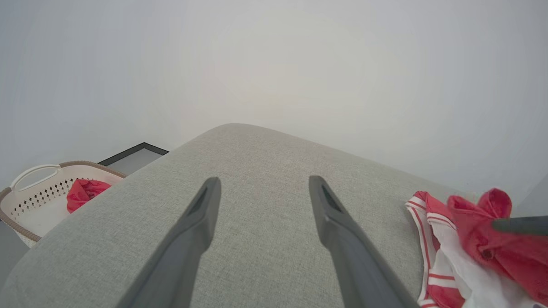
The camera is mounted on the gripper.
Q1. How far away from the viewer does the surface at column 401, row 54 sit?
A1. approximately 0.55 m

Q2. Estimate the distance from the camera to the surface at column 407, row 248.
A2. approximately 0.26 m

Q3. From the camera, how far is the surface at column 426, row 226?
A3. approximately 0.28 m

